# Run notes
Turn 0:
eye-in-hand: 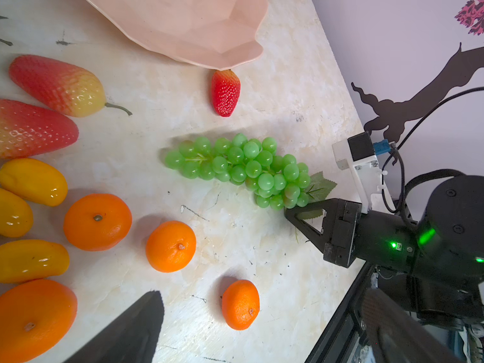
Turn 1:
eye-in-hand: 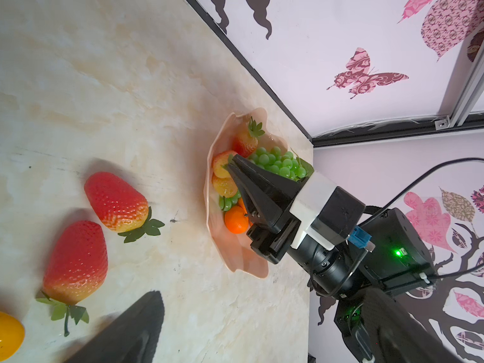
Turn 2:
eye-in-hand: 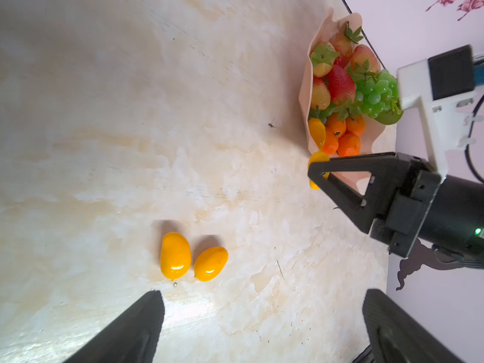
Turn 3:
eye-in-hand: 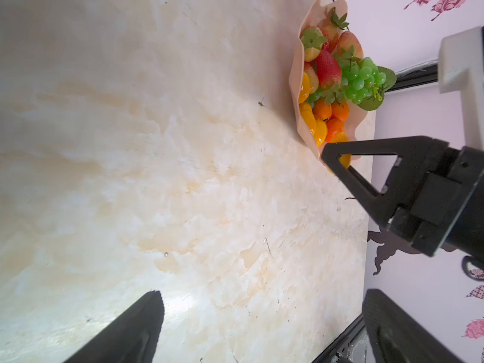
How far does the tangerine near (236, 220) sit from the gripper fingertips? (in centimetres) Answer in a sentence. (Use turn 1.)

The distance from the fingertips to the tangerine near (236, 220) is 24.7 centimeters.

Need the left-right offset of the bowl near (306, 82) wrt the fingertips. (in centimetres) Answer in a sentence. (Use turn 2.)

The TCP must translate sideways to align with the bowl near (306, 82), by 5.6 centimeters to the right.

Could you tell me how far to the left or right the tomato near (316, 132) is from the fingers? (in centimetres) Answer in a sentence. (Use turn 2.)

Measured left/right from the fingertips, the tomato near (316, 132) sits 7.7 centimeters to the right.

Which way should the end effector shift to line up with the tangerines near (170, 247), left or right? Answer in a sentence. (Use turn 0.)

Compared with the jaws, the tangerines near (170, 247) is off to the left.

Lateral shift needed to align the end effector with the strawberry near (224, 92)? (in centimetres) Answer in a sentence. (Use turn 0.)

Lining my fingers up with the strawberry near (224, 92) takes a sideways move of 4.4 centimeters to the left.

